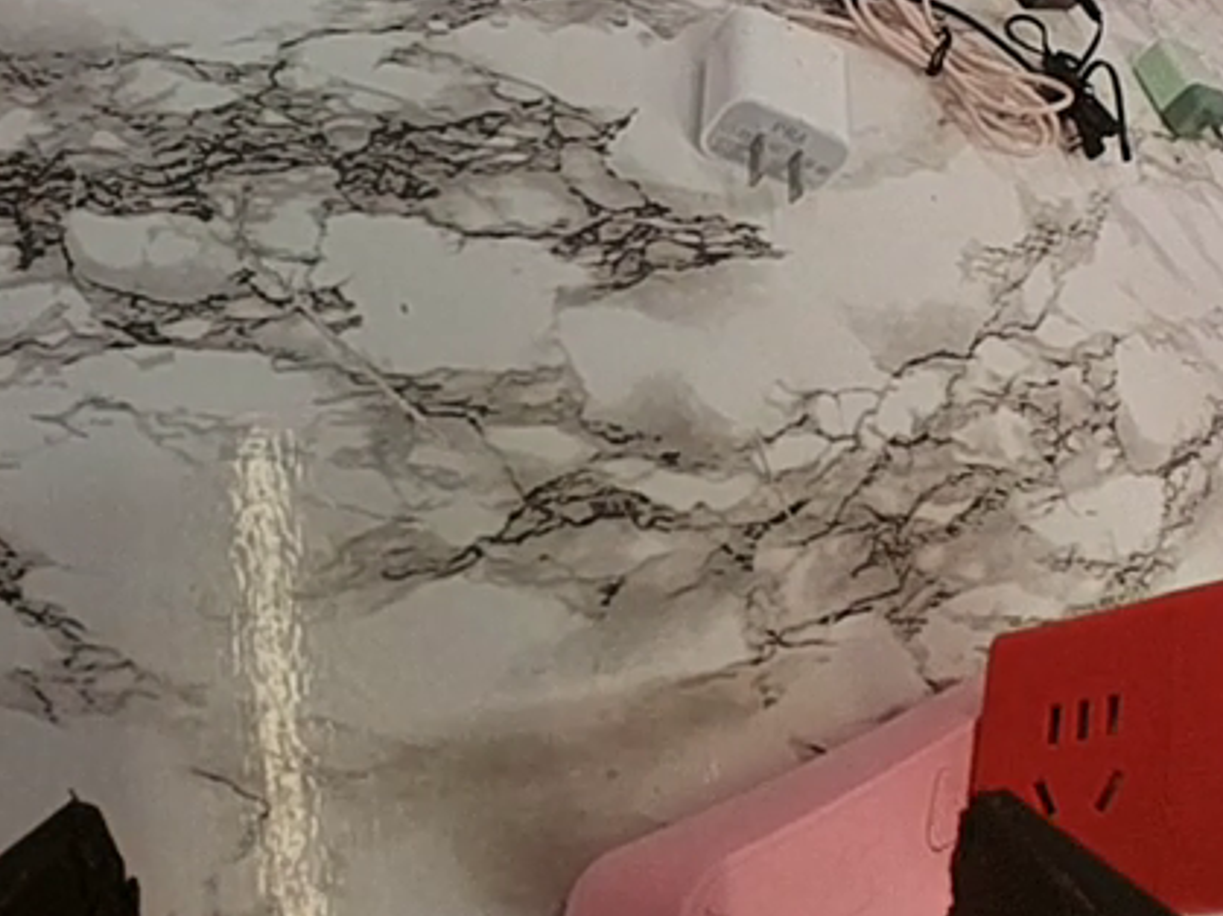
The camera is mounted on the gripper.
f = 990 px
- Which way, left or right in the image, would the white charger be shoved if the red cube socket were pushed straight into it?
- Left
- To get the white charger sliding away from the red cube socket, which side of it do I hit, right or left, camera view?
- Right
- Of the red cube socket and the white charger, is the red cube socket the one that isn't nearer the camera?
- No
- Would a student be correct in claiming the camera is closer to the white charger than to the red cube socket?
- No
